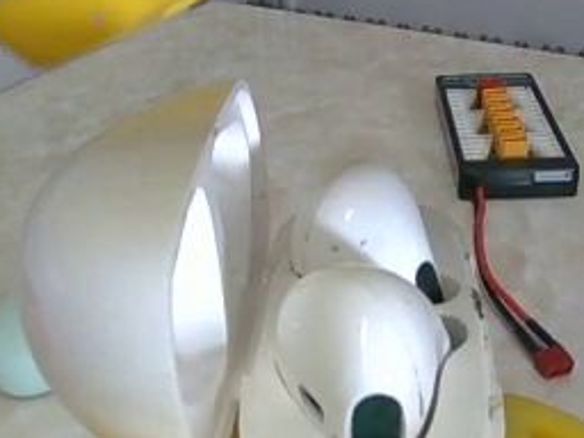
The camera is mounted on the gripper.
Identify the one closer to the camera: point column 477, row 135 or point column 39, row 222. point column 39, row 222
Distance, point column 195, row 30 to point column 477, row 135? 13.1 inches
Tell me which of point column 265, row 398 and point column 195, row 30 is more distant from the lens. point column 195, row 30
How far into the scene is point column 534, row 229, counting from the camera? 18.5 inches
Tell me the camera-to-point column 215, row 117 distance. 3.2 inches
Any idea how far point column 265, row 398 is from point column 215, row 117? 1.0 inches
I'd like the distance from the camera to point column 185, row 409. 2.5 inches
